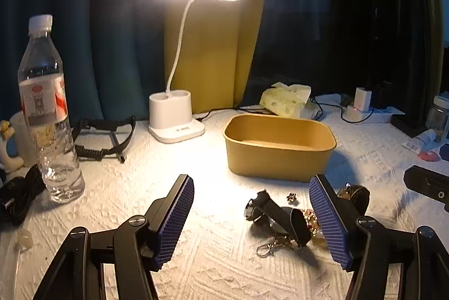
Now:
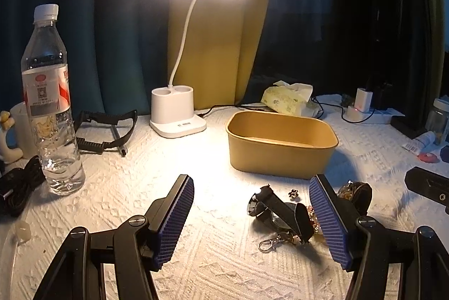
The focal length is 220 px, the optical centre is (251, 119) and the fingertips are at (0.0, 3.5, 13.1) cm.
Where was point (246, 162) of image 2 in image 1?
[244, 166]
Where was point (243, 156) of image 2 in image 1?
[241, 161]
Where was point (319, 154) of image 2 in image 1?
[318, 157]
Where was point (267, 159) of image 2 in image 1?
[265, 162]
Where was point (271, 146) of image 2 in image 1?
[269, 150]
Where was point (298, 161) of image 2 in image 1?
[297, 163]
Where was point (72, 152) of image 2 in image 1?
[71, 160]
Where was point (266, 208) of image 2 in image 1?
[263, 213]
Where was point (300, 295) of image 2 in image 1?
[297, 299]
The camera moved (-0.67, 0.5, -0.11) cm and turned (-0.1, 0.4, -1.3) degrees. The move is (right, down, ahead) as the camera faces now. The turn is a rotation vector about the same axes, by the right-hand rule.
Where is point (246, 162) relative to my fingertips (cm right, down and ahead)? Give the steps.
In image 1: (244, 166)
Lens distortion: small
Corrected for the turn = (244, 166) rotated by (0.1, -0.4, 1.3) degrees = (241, 165)
Shift in x = 241 − 246 = -5 px, too small to triangulate
Depth by eye ≈ 30.3 cm
Right of the camera = (x − centre x) × depth ÷ focal length = (246 − 251) × 30.3 ÷ 220 = -0.7 cm
Down from the camera = (y − centre y) × depth ÷ focal length = (162 − 119) × 30.3 ÷ 220 = 5.9 cm
From the fingertips = (right, down, depth) − fingertips = (-0.7, 5.9, 30.3) − (0.0, 3.5, 13.1) = (-0.7, 2.4, 17.2) cm
Between the fingers? no
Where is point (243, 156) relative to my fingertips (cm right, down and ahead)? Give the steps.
In image 1: (241, 161)
Lens distortion: small
Corrected for the turn = (241, 161) rotated by (0.1, -0.4, 1.3) degrees = (239, 160)
Shift in x = 239 − 243 = -4 px, too small to triangulate
Depth by eye ≈ 30.1 cm
Right of the camera = (x − centre x) × depth ÷ focal length = (243 − 251) × 30.1 ÷ 220 = -1.1 cm
Down from the camera = (y − centre y) × depth ÷ focal length = (156 − 119) × 30.1 ÷ 220 = 5.1 cm
From the fingertips = (right, down, depth) − fingertips = (-1.1, 5.1, 30.1) − (0.0, 3.5, 13.1) = (-1.1, 1.6, 17.0) cm
Between the fingers? no
